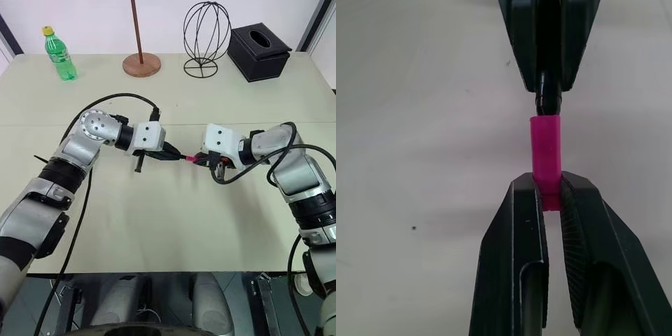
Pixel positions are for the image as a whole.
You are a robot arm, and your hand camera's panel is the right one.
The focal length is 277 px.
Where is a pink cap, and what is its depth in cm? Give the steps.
Location: (546, 155)
Opposite edges: (545, 116), (547, 210)
Span in pixels = √((547 − 545)² + (210 − 116)²) = 94 px
Physical span ≈ 3.1 cm
Distance = focal length × physical span ÷ span in pixels = 277 × 3.1 ÷ 94 = 9.1 cm
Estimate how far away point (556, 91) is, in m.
0.093
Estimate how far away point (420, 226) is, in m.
0.152
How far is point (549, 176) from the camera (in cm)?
9.1
